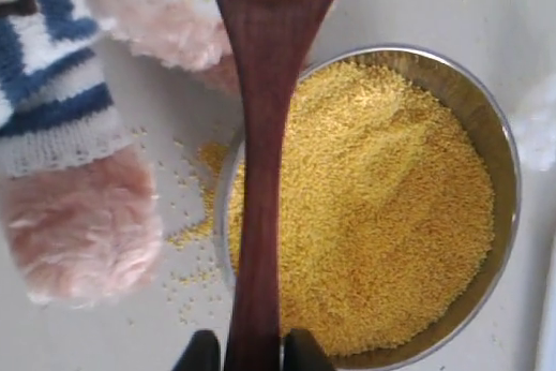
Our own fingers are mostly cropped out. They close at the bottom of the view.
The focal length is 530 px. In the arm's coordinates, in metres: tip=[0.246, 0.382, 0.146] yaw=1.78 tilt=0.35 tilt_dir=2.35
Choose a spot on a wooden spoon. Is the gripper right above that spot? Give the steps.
Wooden spoon: at (271, 26)
Spot straight below the gripper: (251, 368)
Offset right in the picture ≈ 0.002 m
Offset up in the picture ≈ 0.073 m
Picture right, in the arm's axes = (cos(yaw), sin(yaw)) = (cos(1.78), sin(1.78)) = (-0.208, 0.978)
Picture up, in the arm's axes = (-sin(yaw), cos(yaw)) = (-0.978, -0.208)
Move = offset right · picture right + offset up · picture up = 0.002 · (-0.208, 0.978) + 0.073 · (-0.978, -0.208) = (-0.072, -0.013) m
New position = tip + move = (0.246, 0.382) + (-0.072, -0.013) = (0.174, 0.369) m
Distance to move = √((-0.072)² + (-0.013)²) = 0.073 m
Lined up (within 0.02 m)? 0.073 ≥ 0.02, so no
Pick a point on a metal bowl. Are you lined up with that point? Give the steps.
Metal bowl: at (460, 90)
Spot straight below the gripper: (251, 368)
Offset right in the picture ≈ 0.123 m
Offset up in the picture ≈ 0.073 m
Picture right, in the arm's axes = (cos(yaw), sin(yaw)) = (cos(1.78), sin(1.78)) = (-0.208, 0.978)
Picture up, in the arm's axes = (-sin(yaw), cos(yaw)) = (-0.978, -0.208)
Move = offset right · picture right + offset up · picture up = 0.123 · (-0.208, 0.978) + 0.073 · (-0.978, -0.208) = (-0.097, 0.105) m
New position = tip + move = (0.246, 0.382) + (-0.097, 0.105) = (0.149, 0.487) m
Distance to move = √((-0.097)² + 0.105²) = 0.143 m
Lined up (within 0.02 m)? 0.143 ≥ 0.02, so no
